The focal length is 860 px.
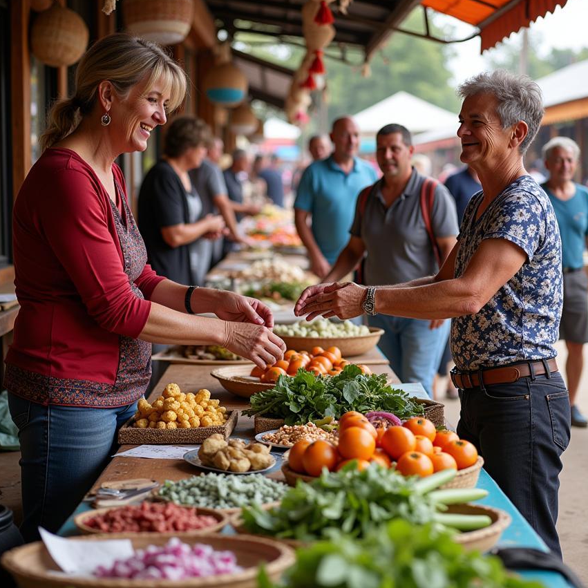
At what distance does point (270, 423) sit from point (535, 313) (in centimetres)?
93

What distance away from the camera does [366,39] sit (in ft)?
34.0

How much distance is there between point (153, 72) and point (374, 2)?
242 inches

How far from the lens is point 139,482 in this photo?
2281 mm

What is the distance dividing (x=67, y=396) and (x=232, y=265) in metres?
6.04

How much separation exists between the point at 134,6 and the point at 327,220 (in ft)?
7.46

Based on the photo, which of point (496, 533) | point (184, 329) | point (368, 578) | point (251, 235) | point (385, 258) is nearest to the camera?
point (368, 578)

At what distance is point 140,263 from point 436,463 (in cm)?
125

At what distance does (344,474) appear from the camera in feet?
6.25

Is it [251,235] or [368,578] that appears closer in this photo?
[368,578]

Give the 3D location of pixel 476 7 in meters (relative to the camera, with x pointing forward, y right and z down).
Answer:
(6.73, 1.43, -2.25)

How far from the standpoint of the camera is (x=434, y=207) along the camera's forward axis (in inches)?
203

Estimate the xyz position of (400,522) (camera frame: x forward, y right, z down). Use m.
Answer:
(1.49, 0.18, 0.39)

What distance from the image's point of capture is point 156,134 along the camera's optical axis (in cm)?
1164

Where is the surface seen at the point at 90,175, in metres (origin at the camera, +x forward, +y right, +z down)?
(2.55, -0.60, -0.35)

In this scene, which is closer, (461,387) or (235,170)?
(461,387)

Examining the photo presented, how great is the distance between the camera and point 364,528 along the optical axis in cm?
171

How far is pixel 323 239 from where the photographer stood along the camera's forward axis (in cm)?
716

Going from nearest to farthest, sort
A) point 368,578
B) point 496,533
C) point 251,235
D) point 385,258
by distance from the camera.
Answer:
point 368,578, point 496,533, point 385,258, point 251,235

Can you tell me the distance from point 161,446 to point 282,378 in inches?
19.9

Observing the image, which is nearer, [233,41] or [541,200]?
[541,200]

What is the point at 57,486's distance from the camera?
2598mm

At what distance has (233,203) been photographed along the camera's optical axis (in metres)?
11.6
